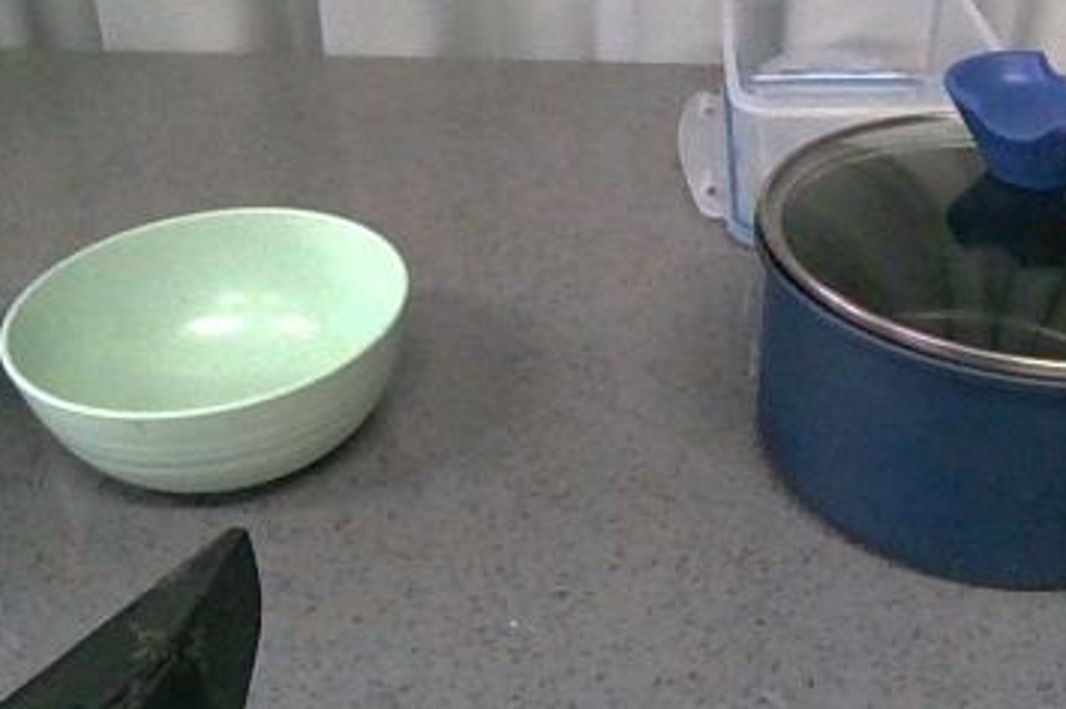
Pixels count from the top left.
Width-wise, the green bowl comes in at 12.5 cm.
